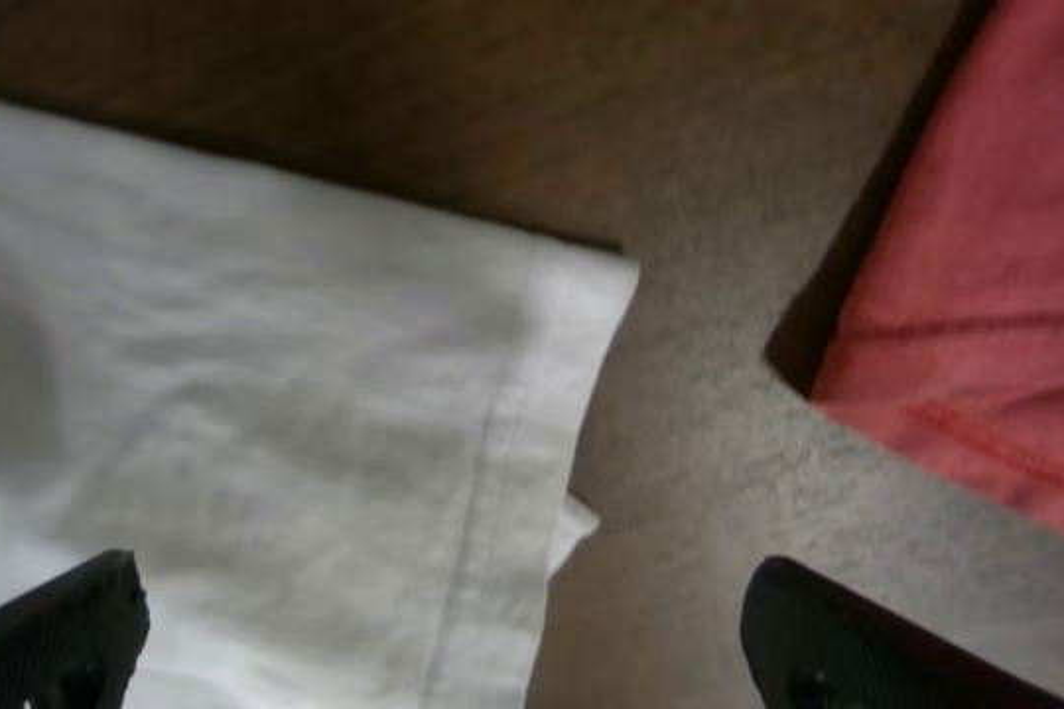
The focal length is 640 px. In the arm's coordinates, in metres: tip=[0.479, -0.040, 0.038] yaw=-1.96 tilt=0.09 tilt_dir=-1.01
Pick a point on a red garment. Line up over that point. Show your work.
Red garment: pixel (950, 371)
Spot straight below the gripper: (433, 441)
Gap right in the image ≈ 0.106 m
Gap up in the image ≈ 0.018 m
Image right, in the arm's axes = (cos(yaw), sin(yaw)) = (cos(-1.96), sin(-1.96)) = (-0.379, -0.925)
Image up, in the arm's axes = (-sin(yaw), cos(yaw)) = (0.925, -0.379)
Move = gap right * image right + gap up * image up = 0.106 * (-0.379, -0.925) + 0.018 * (0.925, -0.379) = (-0.024, -0.105) m
Goal = tip + move = (0.479, -0.040) + (-0.024, -0.105) = (0.455, -0.145) m
Length of the move = sqrt((-0.024)^2 + (-0.105)^2) = 0.108 m
Lined up already (within 0.02 m)? 0.108 >= 0.02, so no
